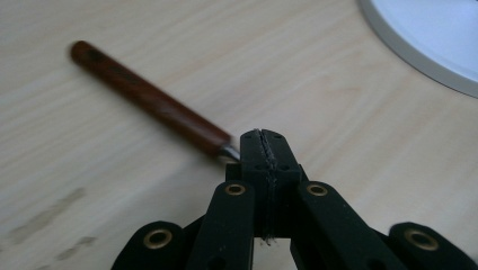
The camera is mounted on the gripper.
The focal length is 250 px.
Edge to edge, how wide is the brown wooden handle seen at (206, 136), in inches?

0.5in

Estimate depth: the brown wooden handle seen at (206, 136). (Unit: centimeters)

14.2cm

